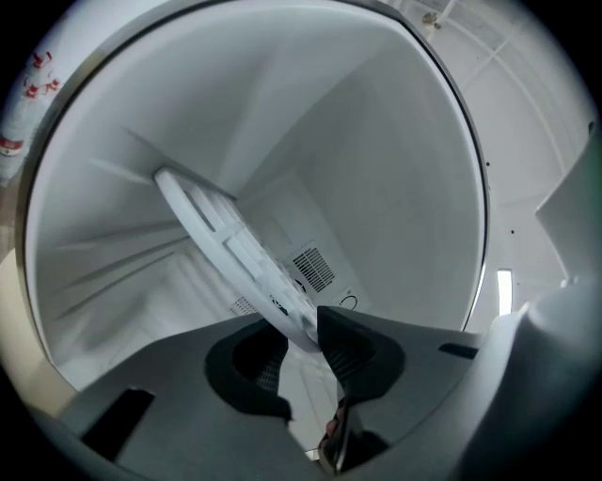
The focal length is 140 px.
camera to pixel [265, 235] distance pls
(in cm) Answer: Looking through the camera, pixel [265, 235] is about 22.2 cm away.
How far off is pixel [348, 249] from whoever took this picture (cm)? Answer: The camera is separated from pixel [348, 249] by 25.3 cm.
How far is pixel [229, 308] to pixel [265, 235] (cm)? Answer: distance from pixel [229, 308] to pixel [265, 235] is roughly 15.8 cm
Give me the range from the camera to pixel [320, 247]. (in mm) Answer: The z-distance from the camera to pixel [320, 247] is 252 mm.
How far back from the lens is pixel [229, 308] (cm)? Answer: Relative to the camera, pixel [229, 308] sits at a depth of 23.6 cm.
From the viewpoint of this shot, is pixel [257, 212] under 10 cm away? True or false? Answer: false
